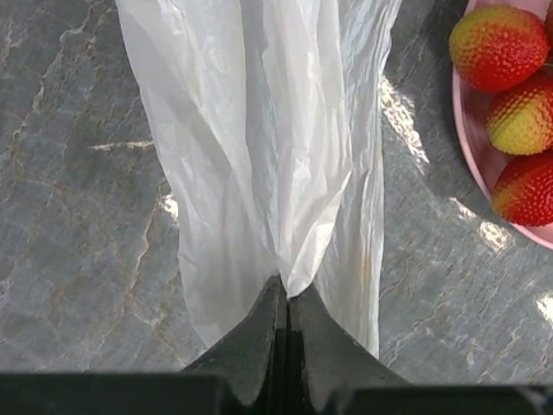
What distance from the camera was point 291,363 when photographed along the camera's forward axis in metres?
0.084

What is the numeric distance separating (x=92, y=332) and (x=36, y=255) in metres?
0.053

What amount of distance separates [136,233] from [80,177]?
0.134 feet

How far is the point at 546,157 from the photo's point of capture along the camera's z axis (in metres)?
0.230

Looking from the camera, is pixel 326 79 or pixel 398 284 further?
pixel 398 284

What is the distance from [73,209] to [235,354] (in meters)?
0.208

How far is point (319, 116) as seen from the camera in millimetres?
151

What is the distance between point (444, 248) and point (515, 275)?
0.052 meters

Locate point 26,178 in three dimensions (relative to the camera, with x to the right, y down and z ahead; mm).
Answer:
(-130, -15, 263)

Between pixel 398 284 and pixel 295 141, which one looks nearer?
pixel 295 141

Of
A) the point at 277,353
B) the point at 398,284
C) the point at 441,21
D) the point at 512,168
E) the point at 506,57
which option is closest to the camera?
the point at 277,353

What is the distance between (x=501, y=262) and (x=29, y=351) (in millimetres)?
280

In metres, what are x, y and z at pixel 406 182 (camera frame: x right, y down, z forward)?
(0.074, -0.014, 0.282)

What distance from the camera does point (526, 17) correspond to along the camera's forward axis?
0.679 ft

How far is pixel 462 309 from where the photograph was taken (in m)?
0.301

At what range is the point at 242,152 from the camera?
0.173 metres

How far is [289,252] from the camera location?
0.142 meters

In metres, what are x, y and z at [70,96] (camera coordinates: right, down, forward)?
(-0.104, -0.056, 0.257)

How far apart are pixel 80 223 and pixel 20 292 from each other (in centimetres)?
5.1

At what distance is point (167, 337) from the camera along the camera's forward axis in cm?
28.6

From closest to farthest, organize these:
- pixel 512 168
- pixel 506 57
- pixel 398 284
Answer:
pixel 506 57 → pixel 512 168 → pixel 398 284

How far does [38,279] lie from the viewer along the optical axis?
273 millimetres

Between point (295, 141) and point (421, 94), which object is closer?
point (295, 141)
